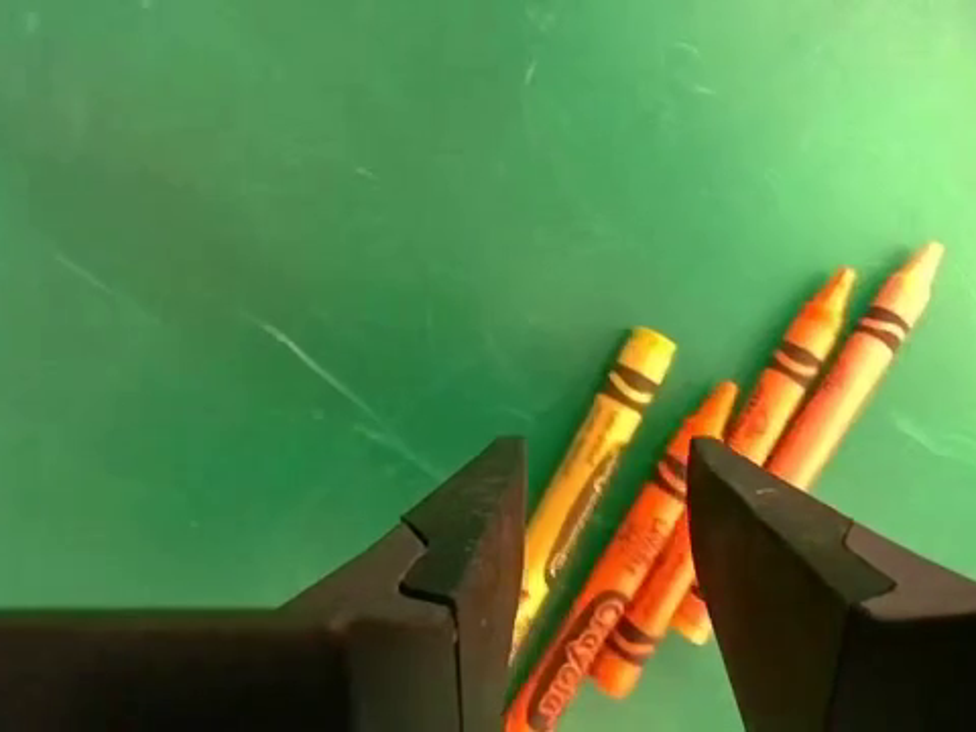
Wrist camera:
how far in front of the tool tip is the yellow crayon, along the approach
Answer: 1.1 cm.
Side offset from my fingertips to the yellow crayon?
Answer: 0.5 cm left.
